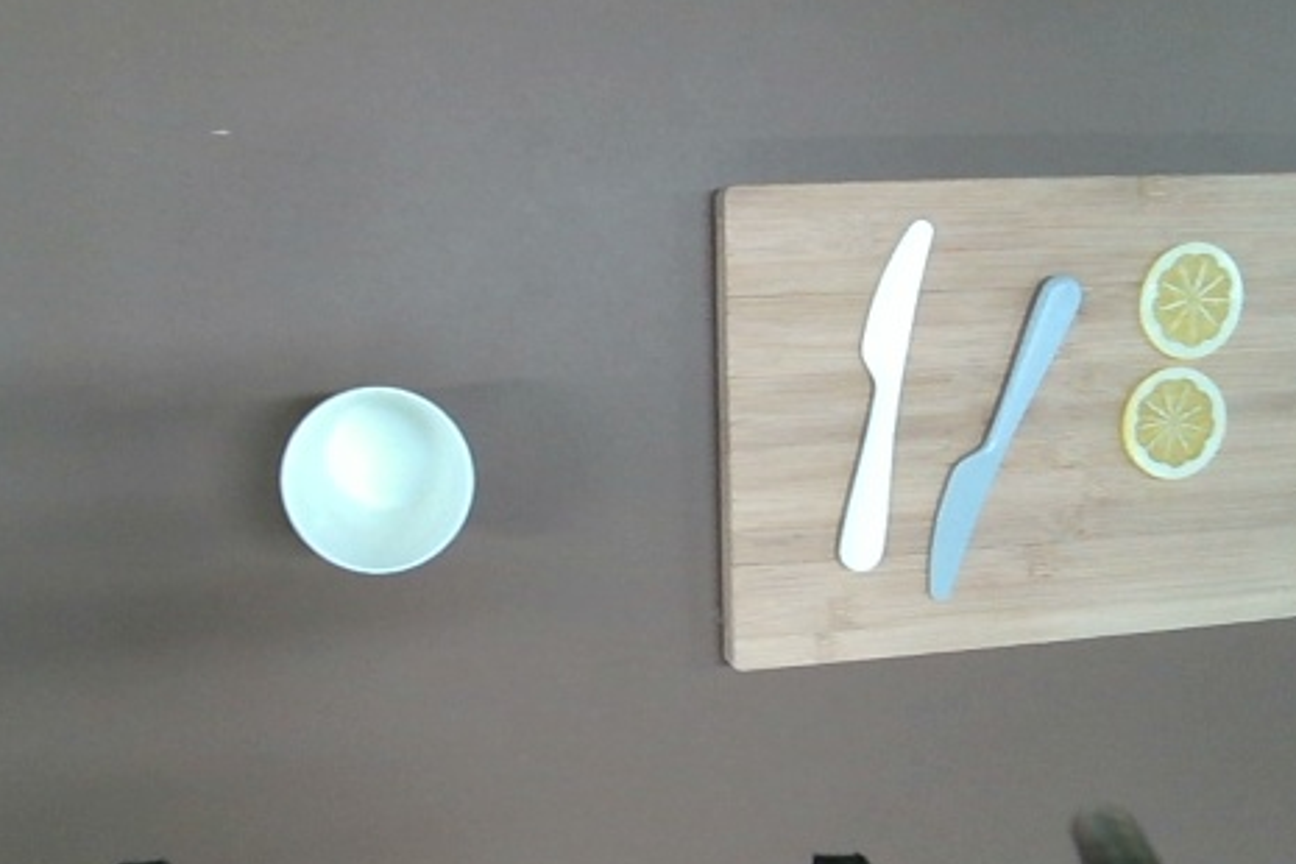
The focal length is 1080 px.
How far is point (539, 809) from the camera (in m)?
0.548
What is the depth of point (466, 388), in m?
0.513
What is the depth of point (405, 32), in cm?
48.6
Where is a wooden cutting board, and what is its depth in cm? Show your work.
Location: (1088, 547)
Opposite edges: (1024, 182), (1033, 639)
Span in the image = √((1033 − 1024)² + (639 − 182)²) = 457 px
Actual span ≈ 23.2 cm
Depth = focal length × actual span ÷ span in the image = 1080 × 23.2 ÷ 457 = 54.8 cm
